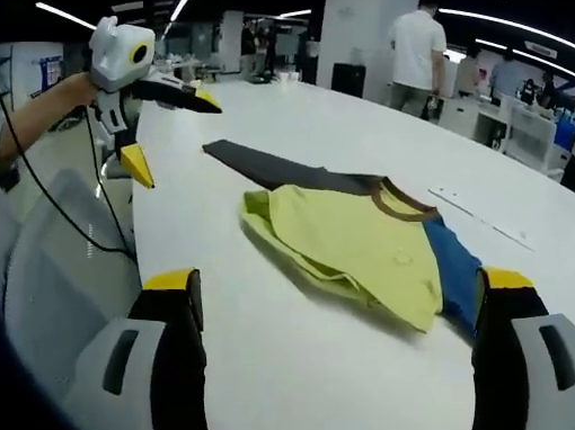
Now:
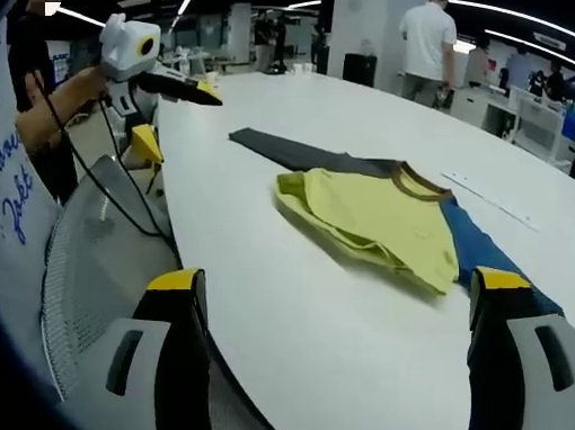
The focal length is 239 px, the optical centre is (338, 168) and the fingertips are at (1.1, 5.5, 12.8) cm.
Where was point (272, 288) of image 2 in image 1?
[229, 319]
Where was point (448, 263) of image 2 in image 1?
[430, 294]
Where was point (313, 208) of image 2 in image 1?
[278, 231]
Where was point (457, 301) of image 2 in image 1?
[440, 338]
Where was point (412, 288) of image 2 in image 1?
[388, 324]
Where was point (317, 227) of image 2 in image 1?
[281, 253]
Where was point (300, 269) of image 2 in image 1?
[261, 300]
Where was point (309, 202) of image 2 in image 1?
[274, 223]
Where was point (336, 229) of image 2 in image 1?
[301, 255]
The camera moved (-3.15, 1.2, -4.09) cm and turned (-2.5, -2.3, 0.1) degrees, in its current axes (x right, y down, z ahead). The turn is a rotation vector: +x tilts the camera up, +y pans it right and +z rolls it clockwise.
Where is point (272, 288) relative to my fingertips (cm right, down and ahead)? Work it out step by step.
Same point in image 1: (229, 319)
Lens distortion: too large to triangulate
Estimated depth ≈ 26.2 cm
Right of the camera ≈ -8.2 cm
Down from the camera ≈ 15.0 cm
From the fingertips = (right, down, depth) − fingertips = (-8.2, 15.0, 26.2) − (1.1, 5.5, 12.8) = (-9.3, 9.5, 13.4) cm
Would closing now pinch that exact spot? no
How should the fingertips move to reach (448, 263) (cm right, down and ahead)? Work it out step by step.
Same point in image 1: (430, 294)
Lens distortion: too large to triangulate
Estimated depth ≈ 30.7 cm
Right of the camera ≈ 16.3 cm
Down from the camera ≈ 14.2 cm
From the fingertips = (right, down, depth) − fingertips = (16.3, 14.2, 30.7) − (1.1, 5.5, 12.8) = (15.2, 8.7, 17.9) cm
Would closing now pinch that exact spot? no
